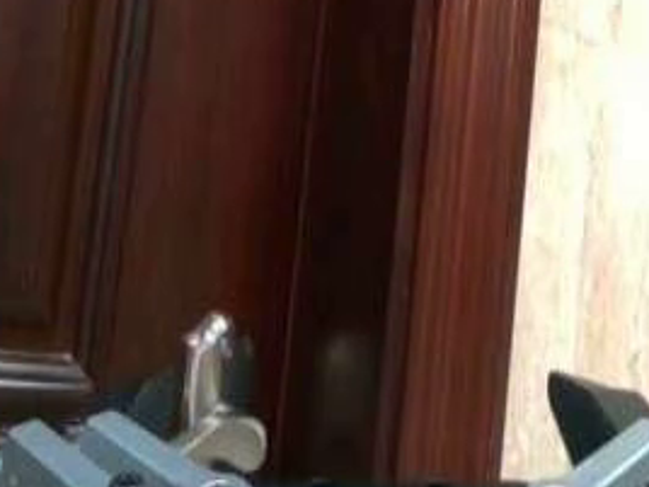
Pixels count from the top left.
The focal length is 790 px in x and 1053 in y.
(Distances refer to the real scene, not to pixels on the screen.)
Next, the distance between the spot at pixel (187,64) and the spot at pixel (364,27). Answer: 10.6 centimeters
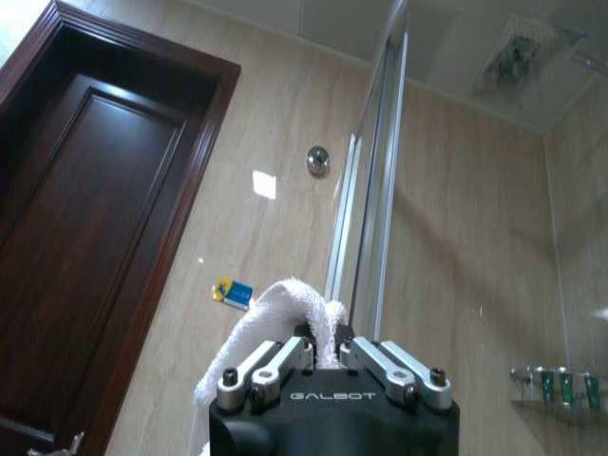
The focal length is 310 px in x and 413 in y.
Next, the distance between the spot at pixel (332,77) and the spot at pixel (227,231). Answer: 70.6 centimeters
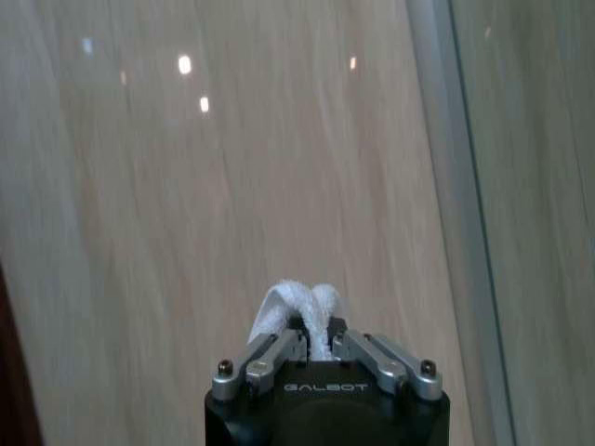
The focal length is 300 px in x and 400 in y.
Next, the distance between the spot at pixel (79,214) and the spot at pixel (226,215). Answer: 13.7 centimeters
